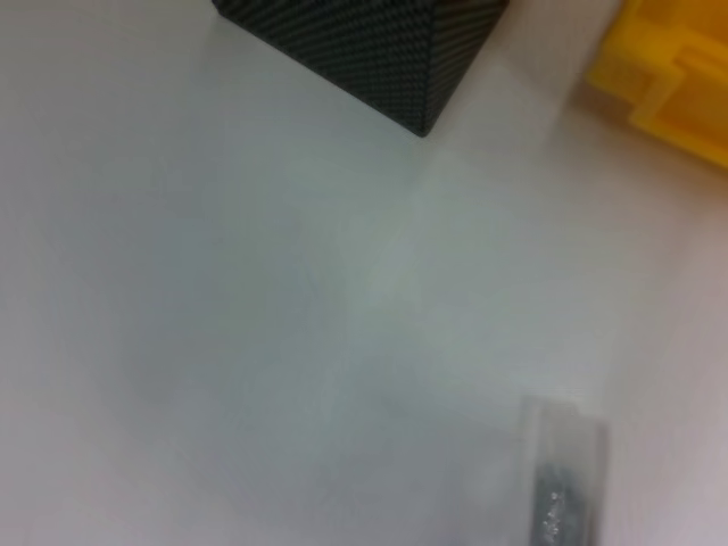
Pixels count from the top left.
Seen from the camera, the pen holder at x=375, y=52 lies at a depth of 15 centimeters.
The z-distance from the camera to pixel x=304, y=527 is 19 centimeters.
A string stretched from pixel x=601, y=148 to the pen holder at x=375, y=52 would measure 8 centimeters.
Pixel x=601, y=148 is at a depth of 19 centimeters.
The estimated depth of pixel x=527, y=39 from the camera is 20 centimeters.
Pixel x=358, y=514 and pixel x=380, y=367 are 4 centimeters apart.
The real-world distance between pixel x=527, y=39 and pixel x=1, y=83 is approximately 15 centimeters.
